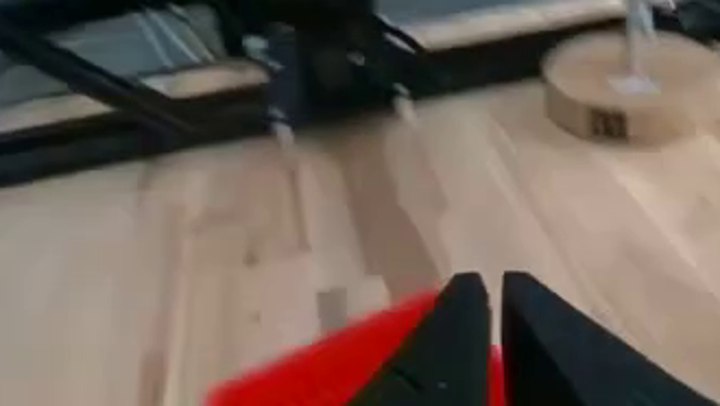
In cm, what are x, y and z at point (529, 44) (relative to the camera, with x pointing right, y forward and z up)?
(16.4, 67.2, 15.3)

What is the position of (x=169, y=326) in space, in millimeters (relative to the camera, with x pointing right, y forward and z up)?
(-114, 444, -74)

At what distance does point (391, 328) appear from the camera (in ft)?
1.02

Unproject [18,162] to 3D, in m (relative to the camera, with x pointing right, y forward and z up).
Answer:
(-0.288, 0.631, 0.035)

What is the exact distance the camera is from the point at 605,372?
0.234 feet

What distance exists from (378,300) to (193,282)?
0.13 m

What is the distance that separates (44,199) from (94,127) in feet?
0.28

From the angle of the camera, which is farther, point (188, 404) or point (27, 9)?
point (27, 9)

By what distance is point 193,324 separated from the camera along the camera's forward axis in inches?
17.40

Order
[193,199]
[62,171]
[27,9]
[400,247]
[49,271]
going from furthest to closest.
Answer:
[27,9], [62,171], [193,199], [49,271], [400,247]

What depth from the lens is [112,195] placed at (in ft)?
1.93

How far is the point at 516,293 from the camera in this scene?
9.8 cm

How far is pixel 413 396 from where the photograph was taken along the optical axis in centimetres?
6.8

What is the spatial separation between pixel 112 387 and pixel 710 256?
35.3cm

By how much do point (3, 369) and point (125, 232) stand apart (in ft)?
0.44

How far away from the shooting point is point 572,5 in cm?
74.8

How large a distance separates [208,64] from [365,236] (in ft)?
1.24

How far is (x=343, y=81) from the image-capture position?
61.6 centimetres

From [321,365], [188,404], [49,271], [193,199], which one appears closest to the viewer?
[321,365]

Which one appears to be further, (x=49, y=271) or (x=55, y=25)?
(x=55, y=25)

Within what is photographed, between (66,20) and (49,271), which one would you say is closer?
(49,271)

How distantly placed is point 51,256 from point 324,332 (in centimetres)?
23.1

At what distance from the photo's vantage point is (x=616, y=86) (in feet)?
1.76
